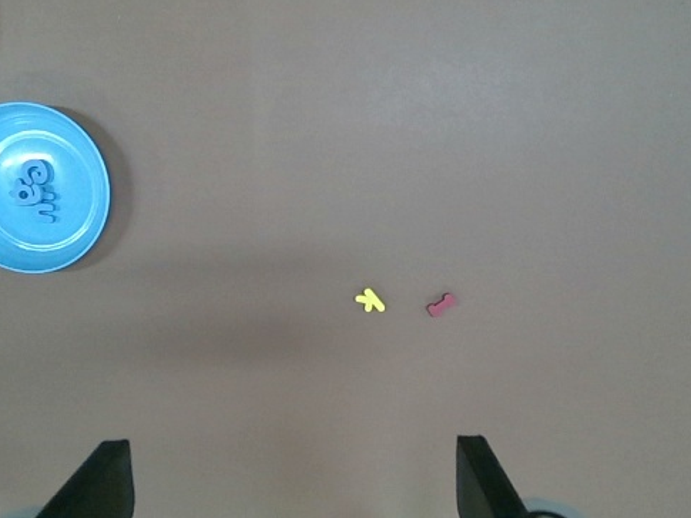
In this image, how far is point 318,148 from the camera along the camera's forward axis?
63.6 centimetres

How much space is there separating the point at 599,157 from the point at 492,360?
269mm

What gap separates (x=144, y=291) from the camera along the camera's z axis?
26.43 inches

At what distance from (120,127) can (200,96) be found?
0.336 feet

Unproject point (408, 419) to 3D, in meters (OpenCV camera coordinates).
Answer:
(0.078, 0.201, 0.697)

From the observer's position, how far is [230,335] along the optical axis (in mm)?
680

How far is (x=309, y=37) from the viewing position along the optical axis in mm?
612

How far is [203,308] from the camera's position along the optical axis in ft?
2.21

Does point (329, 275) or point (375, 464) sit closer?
point (329, 275)

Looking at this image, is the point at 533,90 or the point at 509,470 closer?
the point at 533,90

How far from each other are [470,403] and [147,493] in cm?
43.7

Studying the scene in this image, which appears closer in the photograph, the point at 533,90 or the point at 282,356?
the point at 533,90

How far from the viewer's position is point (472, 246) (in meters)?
0.65

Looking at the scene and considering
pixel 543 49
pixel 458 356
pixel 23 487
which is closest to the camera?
pixel 543 49

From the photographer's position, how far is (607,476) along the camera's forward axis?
27.81 inches

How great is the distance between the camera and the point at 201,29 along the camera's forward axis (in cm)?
61.3

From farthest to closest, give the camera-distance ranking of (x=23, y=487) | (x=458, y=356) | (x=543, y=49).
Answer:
1. (x=23, y=487)
2. (x=458, y=356)
3. (x=543, y=49)

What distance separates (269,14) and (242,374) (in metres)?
0.43

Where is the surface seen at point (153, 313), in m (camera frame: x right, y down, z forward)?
(-0.238, 0.068, 0.677)

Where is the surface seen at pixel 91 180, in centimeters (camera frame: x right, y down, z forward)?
(-29.7, -9.3, 63.4)

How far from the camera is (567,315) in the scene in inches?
26.30

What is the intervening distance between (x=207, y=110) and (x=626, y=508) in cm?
72.0

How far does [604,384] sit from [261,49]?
57.4cm
